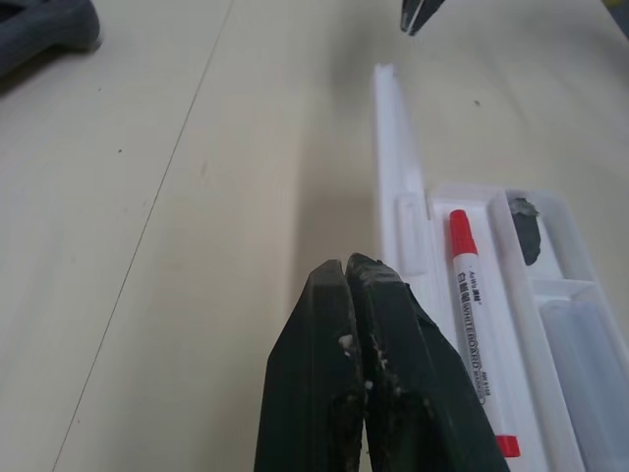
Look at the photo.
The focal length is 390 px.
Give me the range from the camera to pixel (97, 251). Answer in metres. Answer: It's about 0.21 metres away.
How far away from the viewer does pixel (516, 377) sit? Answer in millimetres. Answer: Roughly 185 millimetres.
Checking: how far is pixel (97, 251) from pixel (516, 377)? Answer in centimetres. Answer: About 22 centimetres.
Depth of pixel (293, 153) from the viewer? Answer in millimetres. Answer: Approximately 258 millimetres.
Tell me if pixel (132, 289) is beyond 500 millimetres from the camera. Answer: No
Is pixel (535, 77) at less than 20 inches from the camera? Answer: Yes
